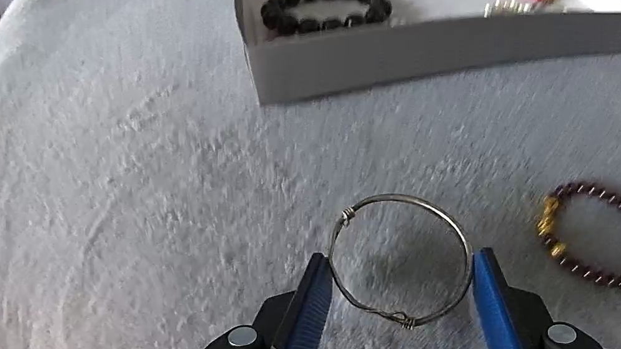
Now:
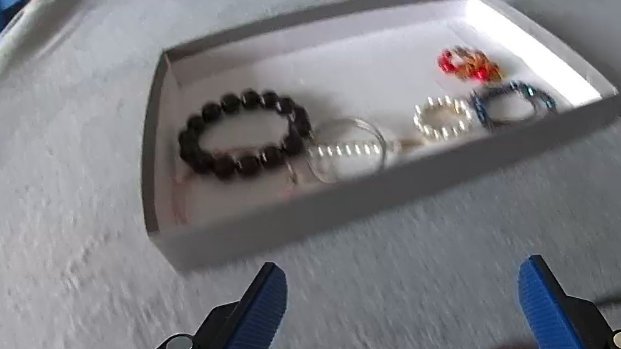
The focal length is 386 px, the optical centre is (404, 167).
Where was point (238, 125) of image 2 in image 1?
[318, 6]
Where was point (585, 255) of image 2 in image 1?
out of view
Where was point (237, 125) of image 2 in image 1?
[317, 6]
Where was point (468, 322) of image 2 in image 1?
[547, 159]
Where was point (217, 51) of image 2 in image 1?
out of view
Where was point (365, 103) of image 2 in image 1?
[436, 1]
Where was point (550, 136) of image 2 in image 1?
[603, 35]
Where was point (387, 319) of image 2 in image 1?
[473, 148]
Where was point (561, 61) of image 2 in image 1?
out of view
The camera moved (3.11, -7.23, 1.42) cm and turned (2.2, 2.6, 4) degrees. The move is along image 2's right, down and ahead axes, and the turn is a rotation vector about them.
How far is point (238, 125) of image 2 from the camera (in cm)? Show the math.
Match in image 1: (318, 6)
Lens distortion: too large to triangulate
Depth by eye ≈ 24.3 cm
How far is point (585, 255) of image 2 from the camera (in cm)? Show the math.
Match in image 1: out of view, so can't triangulate
Depth by eye ≈ 18.9 cm
